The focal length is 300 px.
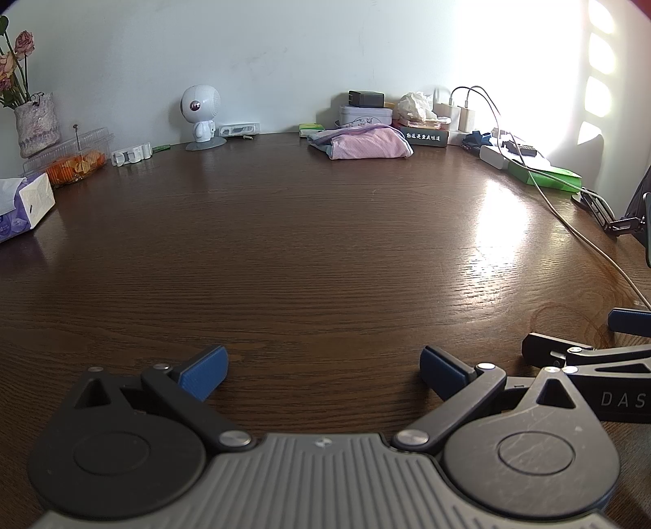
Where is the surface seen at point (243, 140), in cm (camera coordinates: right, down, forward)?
(-16.3, -26.8, 55.4)

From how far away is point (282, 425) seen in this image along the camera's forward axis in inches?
4.95

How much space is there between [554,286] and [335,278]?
18.7 centimetres

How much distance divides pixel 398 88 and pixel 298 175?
15.16 inches

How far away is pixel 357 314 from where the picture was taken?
0.183 m

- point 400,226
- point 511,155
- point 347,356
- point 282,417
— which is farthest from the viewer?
point 511,155

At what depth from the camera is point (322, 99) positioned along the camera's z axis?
22.68 inches

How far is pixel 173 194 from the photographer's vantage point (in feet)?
1.127

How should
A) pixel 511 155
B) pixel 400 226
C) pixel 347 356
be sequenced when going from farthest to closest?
pixel 511 155
pixel 400 226
pixel 347 356

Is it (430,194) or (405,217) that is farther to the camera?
(430,194)

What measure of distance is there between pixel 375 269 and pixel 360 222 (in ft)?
0.235

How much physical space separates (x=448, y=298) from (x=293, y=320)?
0.104 m

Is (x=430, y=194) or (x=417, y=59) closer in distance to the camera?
(x=430, y=194)

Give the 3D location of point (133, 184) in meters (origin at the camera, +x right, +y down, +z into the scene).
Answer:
(-0.299, -0.141, 0.393)

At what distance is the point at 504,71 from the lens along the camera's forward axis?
0.506 metres

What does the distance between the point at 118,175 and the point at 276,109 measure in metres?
0.357

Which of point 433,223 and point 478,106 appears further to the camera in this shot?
point 478,106

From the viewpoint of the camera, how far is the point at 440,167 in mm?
426

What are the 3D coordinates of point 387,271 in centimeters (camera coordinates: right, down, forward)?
(4.6, -0.2, 21.8)

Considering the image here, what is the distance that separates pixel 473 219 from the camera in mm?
288

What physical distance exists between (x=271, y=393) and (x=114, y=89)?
0.776 metres

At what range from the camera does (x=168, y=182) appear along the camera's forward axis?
0.380 metres

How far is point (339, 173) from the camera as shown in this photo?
0.382 m
